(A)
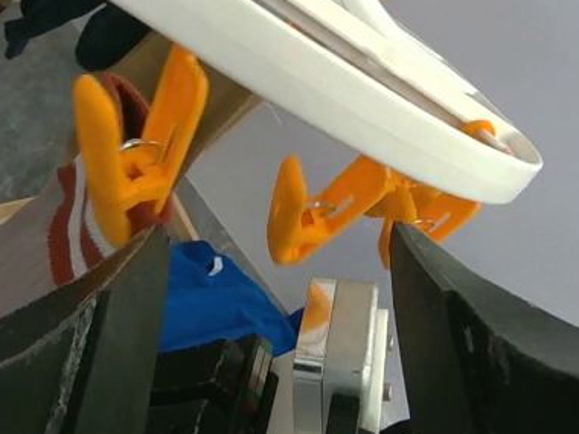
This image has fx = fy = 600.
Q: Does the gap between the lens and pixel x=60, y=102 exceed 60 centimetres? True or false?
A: true
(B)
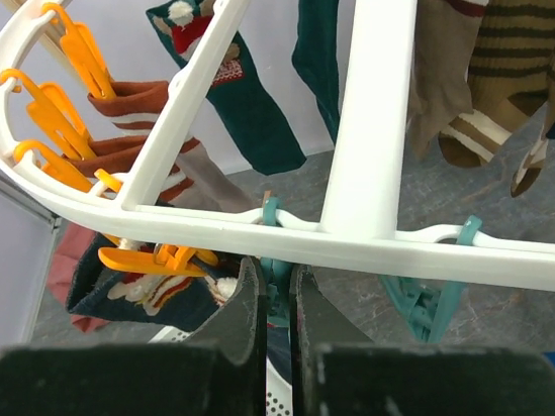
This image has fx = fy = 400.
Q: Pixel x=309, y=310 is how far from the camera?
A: 9.6 centimetres
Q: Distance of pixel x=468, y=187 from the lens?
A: 64.6 centimetres
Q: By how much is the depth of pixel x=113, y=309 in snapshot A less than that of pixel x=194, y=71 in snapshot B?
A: 8.1 centimetres
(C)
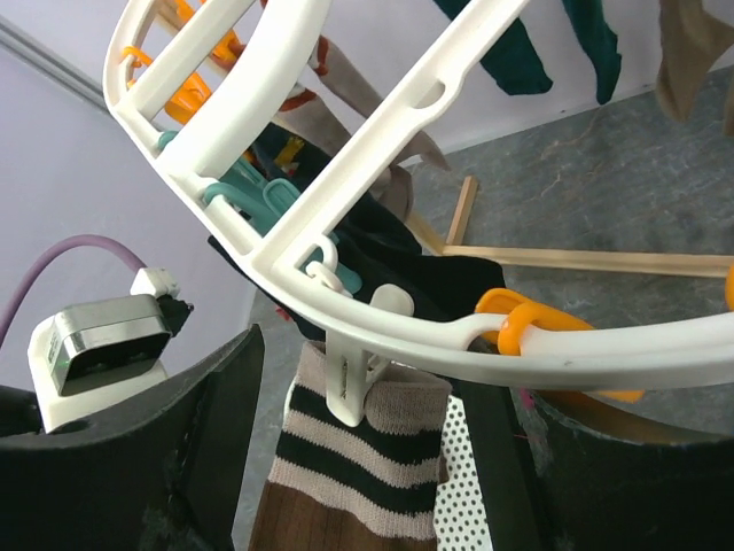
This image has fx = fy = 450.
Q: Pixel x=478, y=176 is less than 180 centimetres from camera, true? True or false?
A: true
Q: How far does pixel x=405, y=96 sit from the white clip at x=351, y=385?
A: 9.3 centimetres
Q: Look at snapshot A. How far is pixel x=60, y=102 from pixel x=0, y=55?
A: 9.7 centimetres
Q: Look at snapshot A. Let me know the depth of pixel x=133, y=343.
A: 11.4 centimetres
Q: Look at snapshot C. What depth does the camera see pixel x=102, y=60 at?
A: 74.9 centimetres
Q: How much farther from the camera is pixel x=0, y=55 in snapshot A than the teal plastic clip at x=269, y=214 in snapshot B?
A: 64.6 centimetres
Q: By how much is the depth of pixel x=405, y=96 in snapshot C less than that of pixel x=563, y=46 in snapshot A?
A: 51.9 centimetres
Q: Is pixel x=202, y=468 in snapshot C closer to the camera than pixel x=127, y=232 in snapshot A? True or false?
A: true
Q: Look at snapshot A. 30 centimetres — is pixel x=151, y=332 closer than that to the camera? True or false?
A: true
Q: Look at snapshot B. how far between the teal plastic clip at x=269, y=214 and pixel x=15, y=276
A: 90.8 centimetres
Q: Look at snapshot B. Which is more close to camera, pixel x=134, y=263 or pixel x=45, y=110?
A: pixel x=134, y=263
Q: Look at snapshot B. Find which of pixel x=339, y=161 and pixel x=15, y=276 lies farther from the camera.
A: pixel x=15, y=276
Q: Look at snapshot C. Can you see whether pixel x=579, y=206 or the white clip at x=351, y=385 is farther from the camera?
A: pixel x=579, y=206
